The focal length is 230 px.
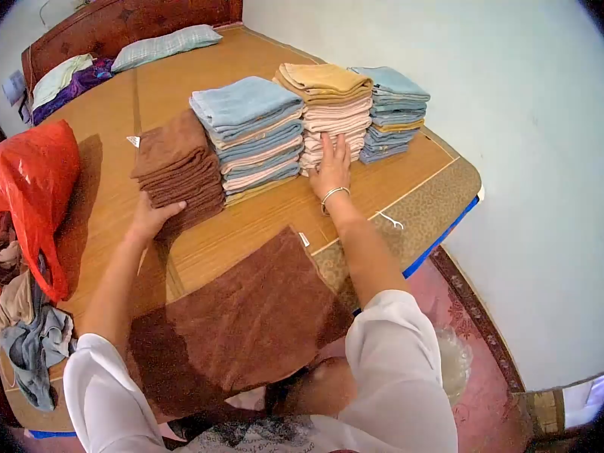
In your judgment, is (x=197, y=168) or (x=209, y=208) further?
(x=209, y=208)

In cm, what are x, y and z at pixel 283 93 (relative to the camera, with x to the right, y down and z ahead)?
(-3.3, -24.0, 36.9)

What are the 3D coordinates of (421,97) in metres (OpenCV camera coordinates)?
(0.286, -0.304, 0.433)

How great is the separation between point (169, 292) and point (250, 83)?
436 mm

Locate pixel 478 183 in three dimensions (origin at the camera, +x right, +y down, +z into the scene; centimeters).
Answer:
(55.9, -13.0, 56.5)

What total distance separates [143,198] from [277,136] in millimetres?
266

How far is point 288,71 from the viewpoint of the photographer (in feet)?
1.317

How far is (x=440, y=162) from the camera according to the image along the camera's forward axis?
1.951 ft

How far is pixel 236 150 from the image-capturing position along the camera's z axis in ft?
1.210

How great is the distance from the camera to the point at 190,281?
36.3 centimetres

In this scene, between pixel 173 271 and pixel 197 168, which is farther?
pixel 173 271

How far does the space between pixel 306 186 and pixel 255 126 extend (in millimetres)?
178

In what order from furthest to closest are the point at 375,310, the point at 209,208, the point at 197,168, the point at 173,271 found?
1. the point at 209,208
2. the point at 173,271
3. the point at 197,168
4. the point at 375,310

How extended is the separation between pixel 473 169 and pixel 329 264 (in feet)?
1.982

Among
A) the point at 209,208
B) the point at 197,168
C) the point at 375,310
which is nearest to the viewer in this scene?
the point at 375,310

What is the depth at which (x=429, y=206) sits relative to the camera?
0.504 meters

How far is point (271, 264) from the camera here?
0.401m

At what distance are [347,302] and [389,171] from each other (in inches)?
13.50

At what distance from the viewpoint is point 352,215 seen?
368 mm

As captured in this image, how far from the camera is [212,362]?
1.023ft

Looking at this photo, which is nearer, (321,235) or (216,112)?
(216,112)

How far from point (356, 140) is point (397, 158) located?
0.156 metres

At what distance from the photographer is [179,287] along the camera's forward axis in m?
0.353
